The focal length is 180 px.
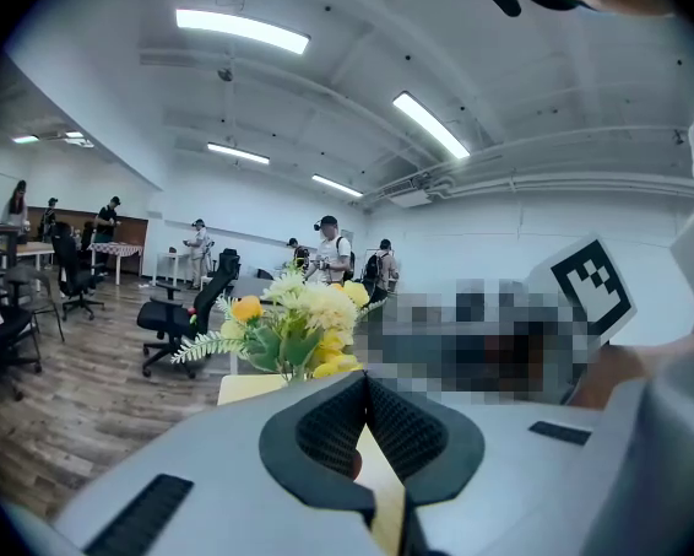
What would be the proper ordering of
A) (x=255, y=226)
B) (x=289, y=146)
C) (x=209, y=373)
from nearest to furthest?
(x=209, y=373) < (x=289, y=146) < (x=255, y=226)

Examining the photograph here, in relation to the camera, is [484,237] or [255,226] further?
[255,226]

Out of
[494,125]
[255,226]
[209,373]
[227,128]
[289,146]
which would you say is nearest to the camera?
[209,373]

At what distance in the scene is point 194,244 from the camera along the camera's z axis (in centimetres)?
390.8

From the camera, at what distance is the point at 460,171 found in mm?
3103

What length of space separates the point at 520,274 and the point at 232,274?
412.4cm

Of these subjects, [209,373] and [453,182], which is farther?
[453,182]

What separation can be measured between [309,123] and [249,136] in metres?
1.552

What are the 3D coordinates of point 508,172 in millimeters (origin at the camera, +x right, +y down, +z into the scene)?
(2967, -2002, 2484)

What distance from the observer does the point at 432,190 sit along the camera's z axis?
3.646m

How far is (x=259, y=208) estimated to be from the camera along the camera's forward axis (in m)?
4.967

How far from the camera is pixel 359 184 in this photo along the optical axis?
5.232 meters

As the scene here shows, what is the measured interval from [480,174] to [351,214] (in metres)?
4.230

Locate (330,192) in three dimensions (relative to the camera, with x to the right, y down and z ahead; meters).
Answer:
(-0.561, -2.788, 5.758)

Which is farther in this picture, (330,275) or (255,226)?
(255,226)

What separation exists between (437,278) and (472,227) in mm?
1339

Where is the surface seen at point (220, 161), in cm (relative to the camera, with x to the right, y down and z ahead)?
(-344.5, -310.5, 404.9)

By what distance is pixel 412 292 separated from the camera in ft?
14.490

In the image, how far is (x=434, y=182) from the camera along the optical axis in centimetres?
356.9

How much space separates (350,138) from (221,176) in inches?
141.48

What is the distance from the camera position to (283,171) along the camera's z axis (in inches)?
187.45

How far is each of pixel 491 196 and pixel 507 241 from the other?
41.13 inches

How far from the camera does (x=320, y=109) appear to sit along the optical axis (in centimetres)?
248.1
